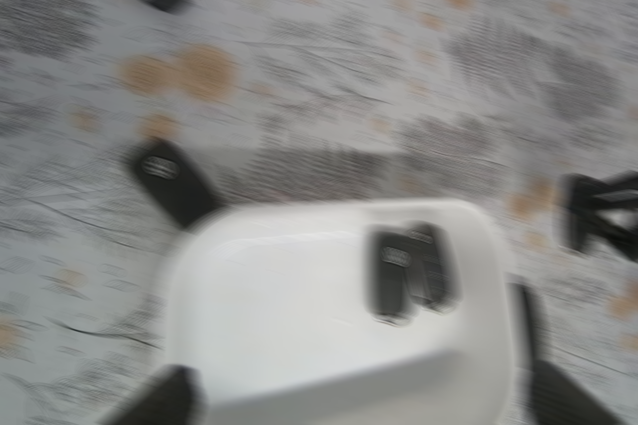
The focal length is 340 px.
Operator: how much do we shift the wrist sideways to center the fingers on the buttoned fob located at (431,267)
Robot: About 67 millimeters right.
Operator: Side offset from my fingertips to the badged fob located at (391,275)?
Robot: 31 millimeters right or so.
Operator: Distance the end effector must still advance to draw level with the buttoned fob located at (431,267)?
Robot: Close to 174 millimeters.
